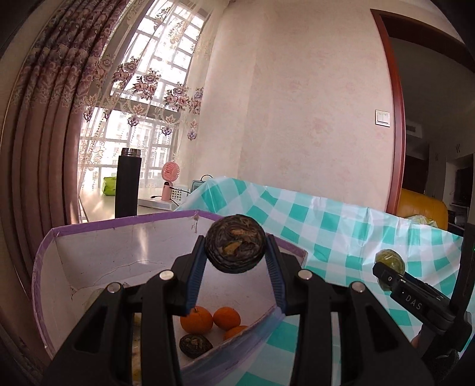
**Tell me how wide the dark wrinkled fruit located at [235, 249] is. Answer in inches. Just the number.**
1.5

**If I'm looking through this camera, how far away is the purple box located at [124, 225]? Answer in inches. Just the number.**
10.6

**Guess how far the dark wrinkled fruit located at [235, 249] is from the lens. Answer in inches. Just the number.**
4.3

